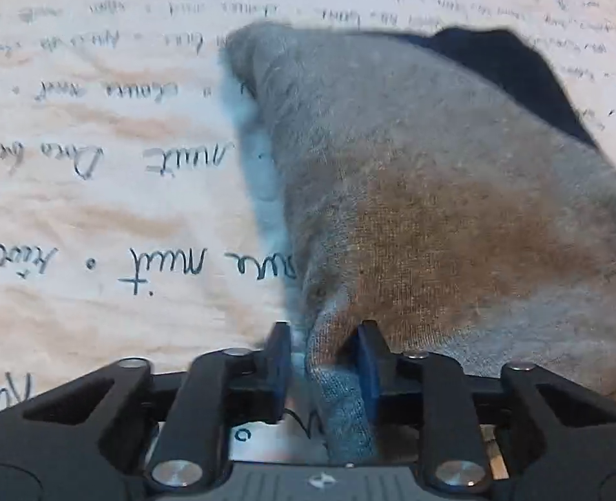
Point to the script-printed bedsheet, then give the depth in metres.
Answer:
[4, 176], 0.203 metres

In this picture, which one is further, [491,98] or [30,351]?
[491,98]

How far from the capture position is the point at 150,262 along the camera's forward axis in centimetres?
18.5

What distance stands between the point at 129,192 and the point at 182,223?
0.108ft

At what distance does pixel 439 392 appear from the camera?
0.09 metres

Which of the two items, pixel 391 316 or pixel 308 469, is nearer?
pixel 308 469

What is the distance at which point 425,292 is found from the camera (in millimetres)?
161

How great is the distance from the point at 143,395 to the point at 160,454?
0.076 ft

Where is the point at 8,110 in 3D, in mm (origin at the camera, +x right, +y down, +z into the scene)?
(-179, -80, 237)

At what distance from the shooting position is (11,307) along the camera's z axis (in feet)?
0.53

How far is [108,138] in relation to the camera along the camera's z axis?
0.754 ft

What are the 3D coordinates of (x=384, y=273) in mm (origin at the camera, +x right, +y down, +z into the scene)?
(25, 8, 159)

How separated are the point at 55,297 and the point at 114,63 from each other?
182 mm

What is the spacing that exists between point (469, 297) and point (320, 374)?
6.2cm

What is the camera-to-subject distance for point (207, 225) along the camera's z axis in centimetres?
20.0

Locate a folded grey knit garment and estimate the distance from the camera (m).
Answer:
[423,188], 0.178 m

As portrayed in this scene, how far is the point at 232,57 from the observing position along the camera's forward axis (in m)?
0.27

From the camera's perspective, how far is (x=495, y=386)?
0.09 meters

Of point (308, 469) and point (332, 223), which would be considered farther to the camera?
point (332, 223)
